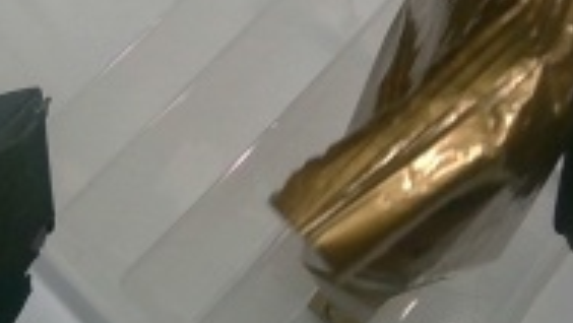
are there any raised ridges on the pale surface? yes, there are several
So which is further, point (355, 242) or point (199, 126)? point (199, 126)
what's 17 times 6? it's 102
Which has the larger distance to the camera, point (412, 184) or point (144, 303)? point (144, 303)
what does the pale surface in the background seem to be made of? it seems to be made of clear or translucent plastic.
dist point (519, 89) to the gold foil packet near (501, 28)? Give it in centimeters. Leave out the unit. 0.8
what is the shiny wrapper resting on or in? it's in or on a pale, see-through ridged plastic surface that looks like a container.
